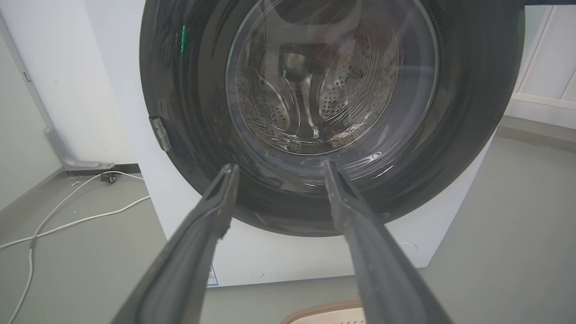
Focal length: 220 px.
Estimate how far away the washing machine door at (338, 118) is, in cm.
30.8
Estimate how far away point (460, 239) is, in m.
0.672
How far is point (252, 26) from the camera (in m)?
0.281
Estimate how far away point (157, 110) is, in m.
0.278
